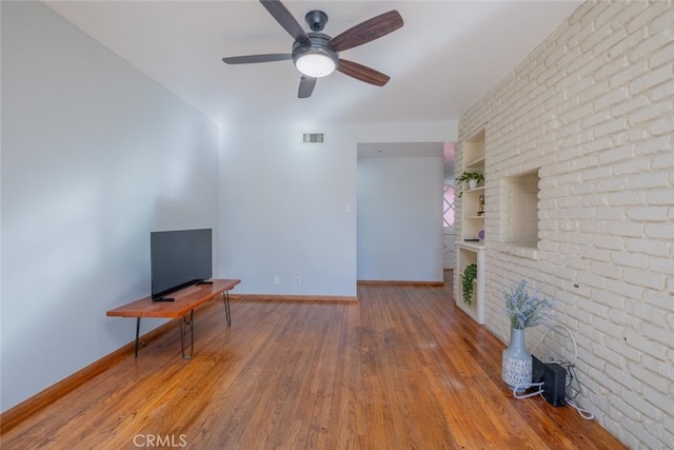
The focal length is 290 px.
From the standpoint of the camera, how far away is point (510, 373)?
204 centimetres

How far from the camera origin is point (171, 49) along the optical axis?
7.84 ft

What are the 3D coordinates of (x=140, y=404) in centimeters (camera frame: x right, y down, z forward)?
(-129, 118, 191)

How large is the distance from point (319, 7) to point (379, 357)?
2698mm

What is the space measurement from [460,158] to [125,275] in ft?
13.7

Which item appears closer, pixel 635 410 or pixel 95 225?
pixel 635 410

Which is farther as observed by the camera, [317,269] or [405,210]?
[405,210]

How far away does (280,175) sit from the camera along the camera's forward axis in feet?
14.5

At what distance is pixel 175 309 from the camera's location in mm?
2373

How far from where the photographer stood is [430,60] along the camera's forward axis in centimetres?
252

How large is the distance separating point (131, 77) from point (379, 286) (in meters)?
4.57

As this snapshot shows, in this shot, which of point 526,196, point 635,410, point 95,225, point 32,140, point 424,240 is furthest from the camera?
point 424,240

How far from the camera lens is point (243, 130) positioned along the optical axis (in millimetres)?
4422

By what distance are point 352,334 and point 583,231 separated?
2.18 m

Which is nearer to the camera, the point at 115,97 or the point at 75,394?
the point at 75,394

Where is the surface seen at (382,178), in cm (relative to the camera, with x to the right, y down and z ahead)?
(88, -89, 560)

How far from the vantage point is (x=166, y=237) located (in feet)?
8.93

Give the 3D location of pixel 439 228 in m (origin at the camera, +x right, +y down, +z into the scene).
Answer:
(1.95, 0.06, 5.52)

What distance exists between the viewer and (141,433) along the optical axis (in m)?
1.65

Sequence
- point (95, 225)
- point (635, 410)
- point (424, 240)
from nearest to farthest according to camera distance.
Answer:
1. point (635, 410)
2. point (95, 225)
3. point (424, 240)

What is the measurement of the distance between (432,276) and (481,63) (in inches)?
151

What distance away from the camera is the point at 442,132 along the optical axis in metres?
4.23

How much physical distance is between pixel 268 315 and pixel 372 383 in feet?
6.28
